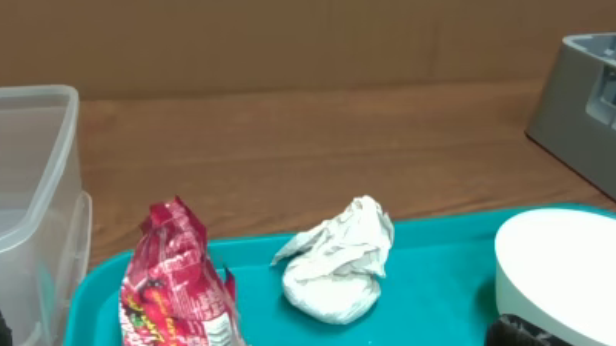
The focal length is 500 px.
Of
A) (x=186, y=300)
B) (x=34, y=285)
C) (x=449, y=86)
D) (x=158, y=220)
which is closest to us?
(x=34, y=285)

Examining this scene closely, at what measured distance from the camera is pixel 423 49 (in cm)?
64.7

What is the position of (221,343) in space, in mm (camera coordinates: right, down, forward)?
(-47, 92, 268)

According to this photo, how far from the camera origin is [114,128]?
516 millimetres

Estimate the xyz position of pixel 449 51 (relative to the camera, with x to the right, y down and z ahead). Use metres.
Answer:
(0.178, -0.155, 0.657)

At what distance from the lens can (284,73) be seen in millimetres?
618

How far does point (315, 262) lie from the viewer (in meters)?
0.306

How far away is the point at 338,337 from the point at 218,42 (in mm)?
393

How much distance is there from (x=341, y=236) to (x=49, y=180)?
16.9 centimetres

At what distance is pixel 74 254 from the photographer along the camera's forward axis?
1.076 ft

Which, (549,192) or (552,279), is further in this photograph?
(549,192)

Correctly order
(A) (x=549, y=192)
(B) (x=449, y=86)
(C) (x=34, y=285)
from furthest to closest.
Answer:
(B) (x=449, y=86), (A) (x=549, y=192), (C) (x=34, y=285)

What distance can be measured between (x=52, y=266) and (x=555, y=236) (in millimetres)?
312

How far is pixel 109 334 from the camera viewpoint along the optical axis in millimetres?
288

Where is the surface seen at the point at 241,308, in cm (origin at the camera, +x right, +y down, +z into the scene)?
(-4.2, 8.5, 31.6)

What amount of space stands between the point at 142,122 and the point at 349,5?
0.911 feet

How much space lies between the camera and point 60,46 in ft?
1.762

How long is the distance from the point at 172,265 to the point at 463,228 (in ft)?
0.720

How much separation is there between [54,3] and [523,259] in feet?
1.670

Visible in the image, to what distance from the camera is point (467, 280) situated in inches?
14.00

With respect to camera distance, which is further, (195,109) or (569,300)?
(195,109)

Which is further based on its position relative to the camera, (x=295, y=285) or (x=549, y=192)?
(x=549, y=192)

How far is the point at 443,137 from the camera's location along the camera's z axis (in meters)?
0.544
